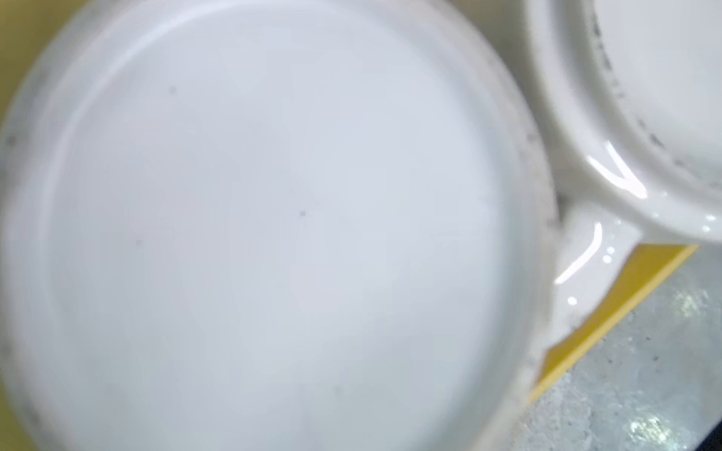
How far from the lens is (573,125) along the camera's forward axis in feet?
0.336

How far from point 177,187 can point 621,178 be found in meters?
0.083

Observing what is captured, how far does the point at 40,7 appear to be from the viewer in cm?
13.0

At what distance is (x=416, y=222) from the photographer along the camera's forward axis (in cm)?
6.4

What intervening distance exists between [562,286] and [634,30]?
0.047 metres

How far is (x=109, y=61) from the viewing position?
1.95 inches

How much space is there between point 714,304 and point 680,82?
0.142 meters

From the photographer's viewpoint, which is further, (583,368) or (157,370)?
(583,368)

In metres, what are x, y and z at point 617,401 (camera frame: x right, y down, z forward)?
(0.083, 0.055, 0.207)

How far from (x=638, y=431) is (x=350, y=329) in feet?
0.601

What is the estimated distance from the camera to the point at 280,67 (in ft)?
0.187

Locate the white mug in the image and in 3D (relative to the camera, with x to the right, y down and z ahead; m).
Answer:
[264, 258], at (-0.011, 0.004, 0.057)

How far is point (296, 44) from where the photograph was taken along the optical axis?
2.27 inches

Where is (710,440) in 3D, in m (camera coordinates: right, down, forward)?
(0.117, 0.068, 0.221)

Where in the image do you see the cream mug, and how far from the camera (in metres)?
(720,26), 0.109 metres

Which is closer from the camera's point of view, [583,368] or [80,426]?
[80,426]

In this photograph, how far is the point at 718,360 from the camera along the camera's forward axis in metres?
0.223

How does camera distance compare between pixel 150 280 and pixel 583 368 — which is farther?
pixel 583 368

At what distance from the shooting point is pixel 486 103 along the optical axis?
0.221 ft
